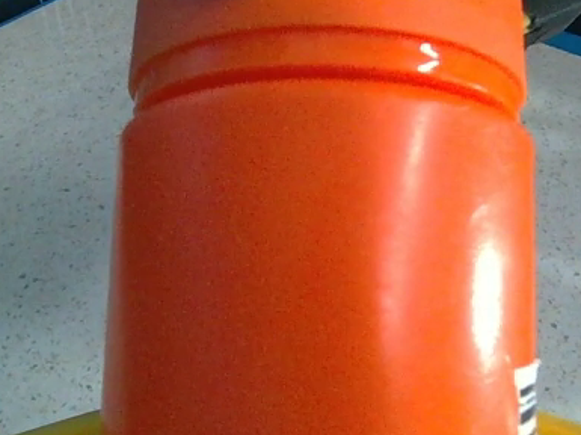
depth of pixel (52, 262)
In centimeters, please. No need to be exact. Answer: 38 cm
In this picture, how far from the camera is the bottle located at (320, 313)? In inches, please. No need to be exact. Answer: 2 in
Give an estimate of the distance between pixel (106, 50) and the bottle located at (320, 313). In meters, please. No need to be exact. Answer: 0.55 m
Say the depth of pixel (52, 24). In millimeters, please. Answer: 577 mm
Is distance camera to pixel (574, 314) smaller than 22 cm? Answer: no
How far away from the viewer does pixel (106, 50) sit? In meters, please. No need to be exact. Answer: 0.55 m
